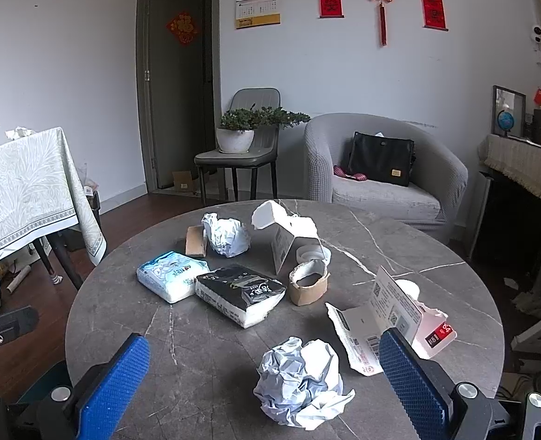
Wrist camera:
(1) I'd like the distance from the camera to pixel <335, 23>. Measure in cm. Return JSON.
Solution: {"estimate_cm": 139.2}
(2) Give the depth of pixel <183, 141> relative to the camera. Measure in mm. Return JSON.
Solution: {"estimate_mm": 2619}
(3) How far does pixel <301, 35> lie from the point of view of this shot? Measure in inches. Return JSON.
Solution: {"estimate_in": 59.1}
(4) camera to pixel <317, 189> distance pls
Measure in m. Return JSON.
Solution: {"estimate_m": 1.078}
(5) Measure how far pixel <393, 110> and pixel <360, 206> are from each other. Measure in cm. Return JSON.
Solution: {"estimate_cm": 78.3}
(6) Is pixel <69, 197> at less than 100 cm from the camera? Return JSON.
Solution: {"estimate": true}
